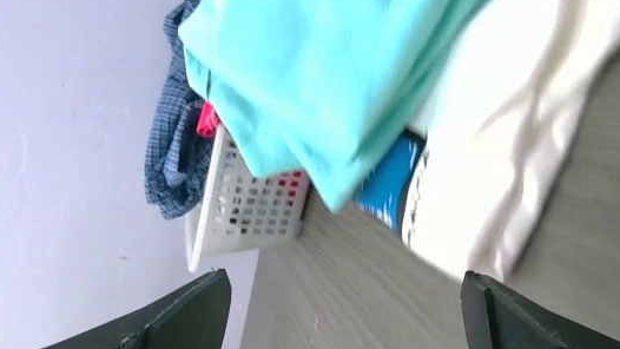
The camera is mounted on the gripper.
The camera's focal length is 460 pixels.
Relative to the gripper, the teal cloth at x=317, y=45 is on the left.
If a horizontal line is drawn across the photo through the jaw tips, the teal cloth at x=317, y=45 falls above it.
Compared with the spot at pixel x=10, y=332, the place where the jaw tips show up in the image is higher.
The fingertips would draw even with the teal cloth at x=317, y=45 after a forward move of 11.1cm.
